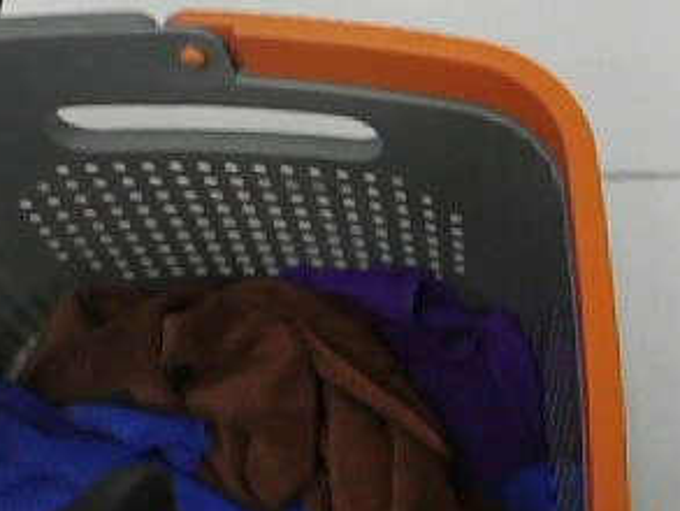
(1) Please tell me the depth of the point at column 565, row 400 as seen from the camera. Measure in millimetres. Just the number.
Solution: 364
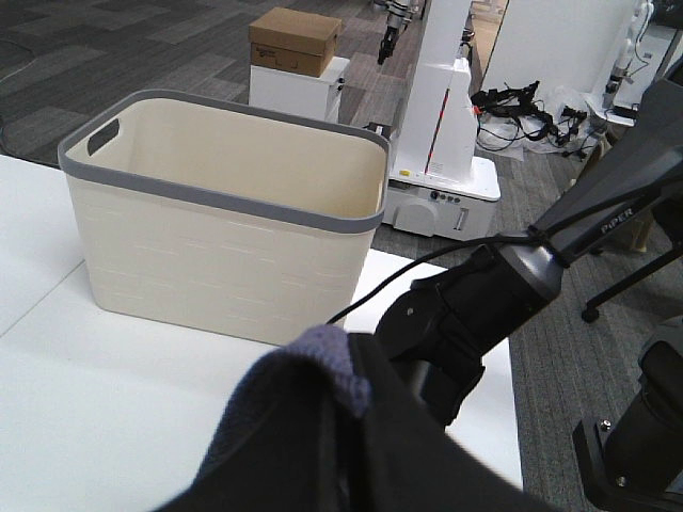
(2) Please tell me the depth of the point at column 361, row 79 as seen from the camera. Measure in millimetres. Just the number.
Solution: 3967
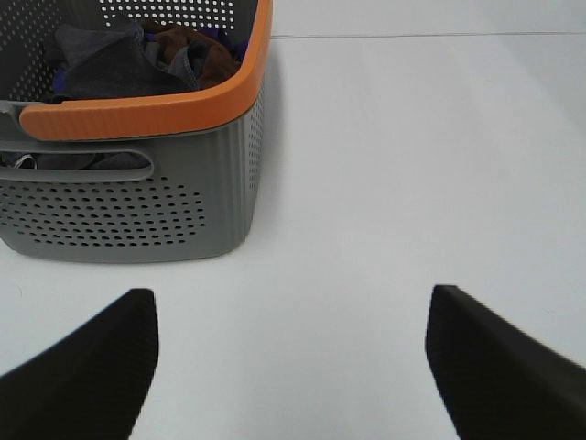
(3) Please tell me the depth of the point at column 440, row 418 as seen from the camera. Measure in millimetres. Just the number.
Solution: 342
